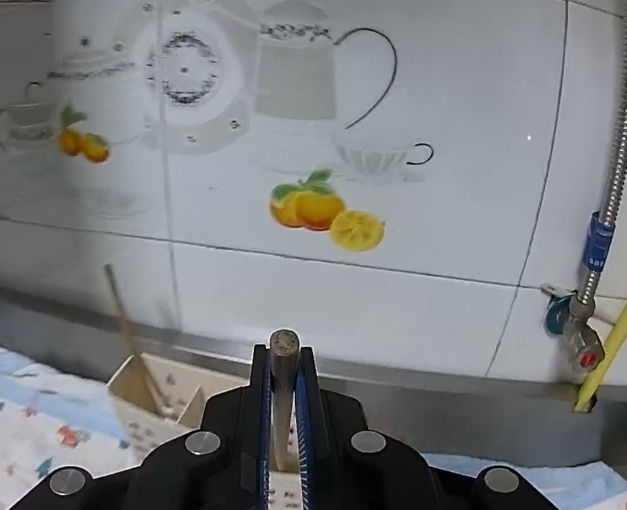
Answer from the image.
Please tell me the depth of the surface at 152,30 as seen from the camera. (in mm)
Approx. 318 millimetres.
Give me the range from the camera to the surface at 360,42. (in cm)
Approx. 30.1 centimetres.
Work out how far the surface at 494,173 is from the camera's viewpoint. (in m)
Approx. 0.329 metres.
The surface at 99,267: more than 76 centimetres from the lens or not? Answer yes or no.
No.
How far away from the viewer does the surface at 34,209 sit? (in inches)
Approx. 16.7 inches.
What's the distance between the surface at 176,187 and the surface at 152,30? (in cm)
Approx. 14.6 centimetres.
